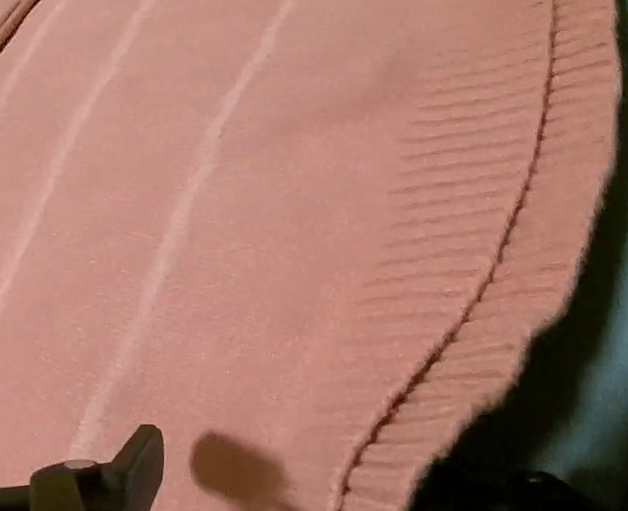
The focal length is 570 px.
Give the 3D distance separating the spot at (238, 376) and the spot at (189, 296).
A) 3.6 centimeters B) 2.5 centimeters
A
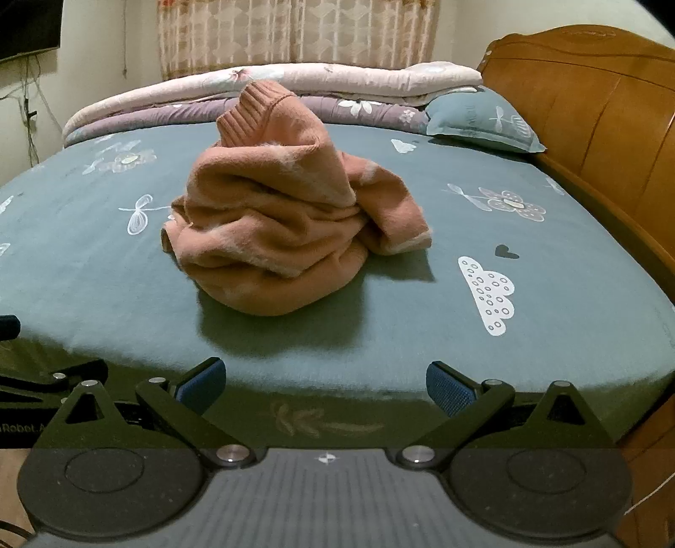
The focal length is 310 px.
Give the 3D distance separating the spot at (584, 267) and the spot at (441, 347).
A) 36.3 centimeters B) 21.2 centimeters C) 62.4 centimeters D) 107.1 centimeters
A
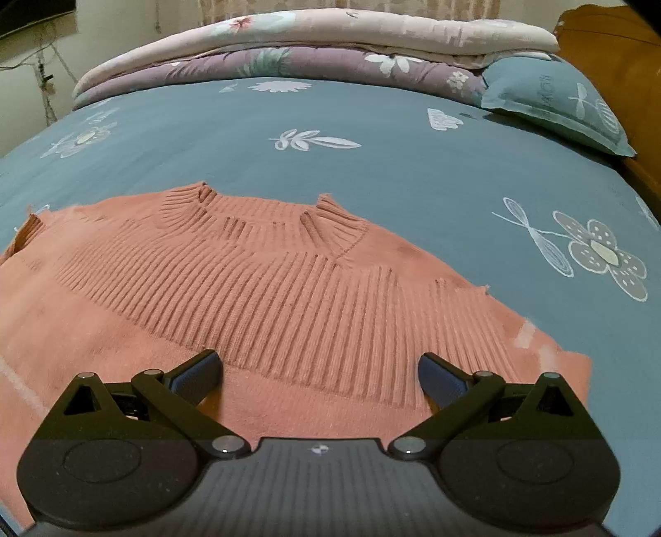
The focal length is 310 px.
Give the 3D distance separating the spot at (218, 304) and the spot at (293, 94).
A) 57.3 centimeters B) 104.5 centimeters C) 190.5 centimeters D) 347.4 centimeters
A
